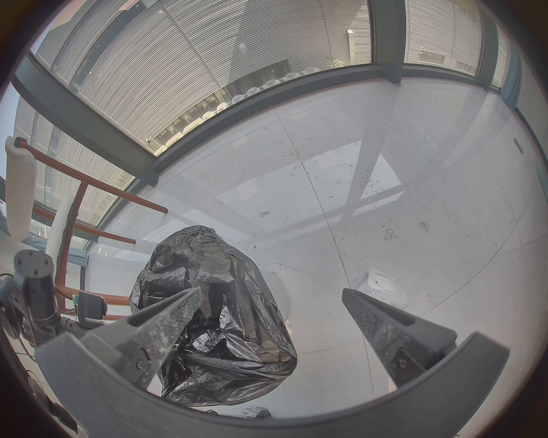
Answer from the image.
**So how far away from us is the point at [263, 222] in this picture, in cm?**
~43.3 cm

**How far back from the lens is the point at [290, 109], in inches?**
~21.8 in

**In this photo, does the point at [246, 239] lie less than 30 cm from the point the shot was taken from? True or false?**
False

